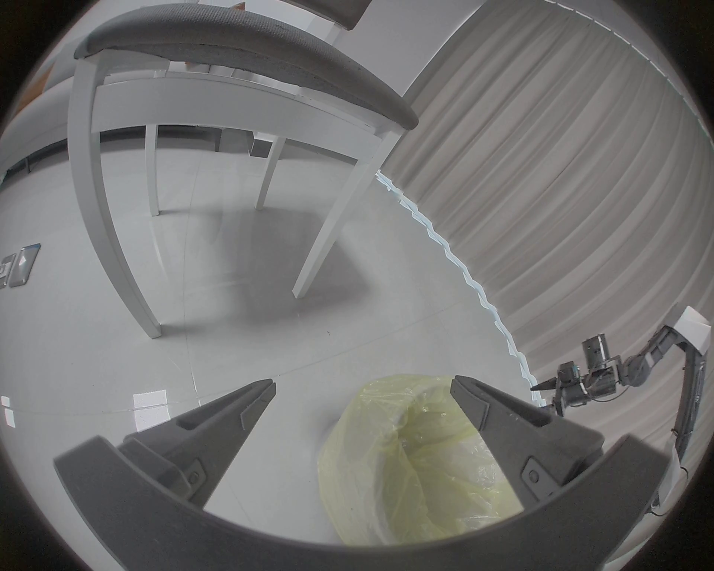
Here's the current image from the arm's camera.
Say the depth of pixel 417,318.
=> about 68.2 centimetres
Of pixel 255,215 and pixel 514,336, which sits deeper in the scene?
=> pixel 514,336
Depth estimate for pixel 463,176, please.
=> about 120.4 centimetres
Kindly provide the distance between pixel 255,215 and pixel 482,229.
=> about 132.4 centimetres
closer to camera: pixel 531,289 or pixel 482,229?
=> pixel 531,289
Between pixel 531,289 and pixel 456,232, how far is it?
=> about 66.1 centimetres
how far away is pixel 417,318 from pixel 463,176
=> about 122.1 centimetres
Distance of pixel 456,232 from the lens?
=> about 132.2 centimetres
